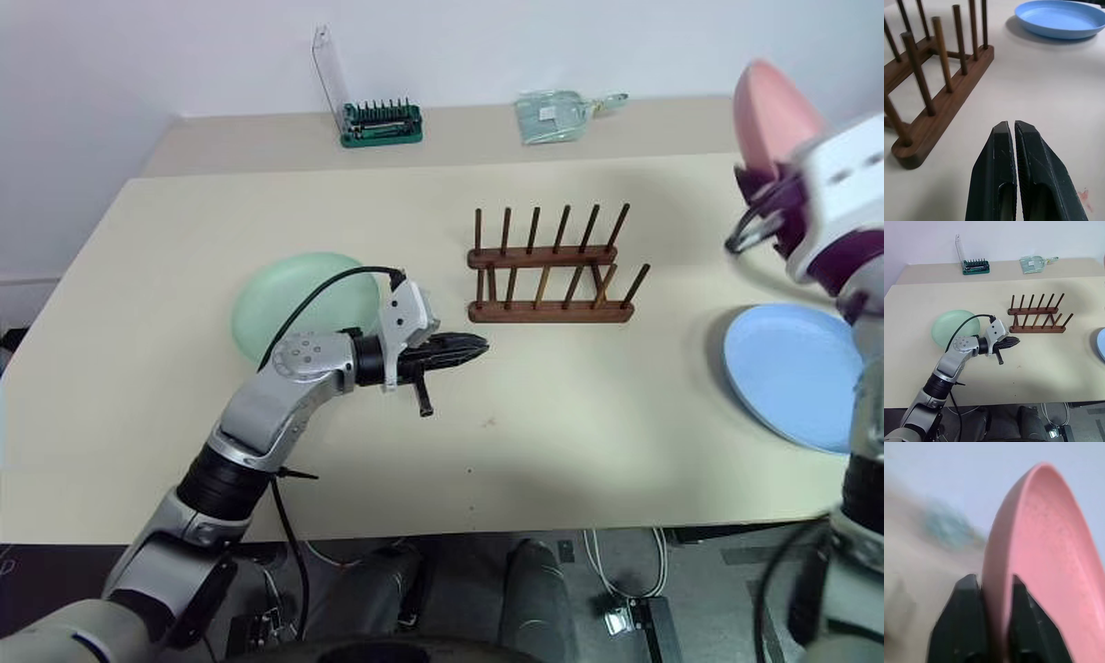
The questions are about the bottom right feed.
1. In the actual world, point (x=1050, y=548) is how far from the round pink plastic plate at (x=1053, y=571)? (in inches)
0.7 inches
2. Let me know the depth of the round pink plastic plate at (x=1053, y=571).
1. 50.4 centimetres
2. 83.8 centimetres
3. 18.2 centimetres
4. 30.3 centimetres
3
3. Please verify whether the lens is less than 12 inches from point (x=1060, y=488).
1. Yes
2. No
1
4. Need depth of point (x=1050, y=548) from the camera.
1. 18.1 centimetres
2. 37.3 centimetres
1
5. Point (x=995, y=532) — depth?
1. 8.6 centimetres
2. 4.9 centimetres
1
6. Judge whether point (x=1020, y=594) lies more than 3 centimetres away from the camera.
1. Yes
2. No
1
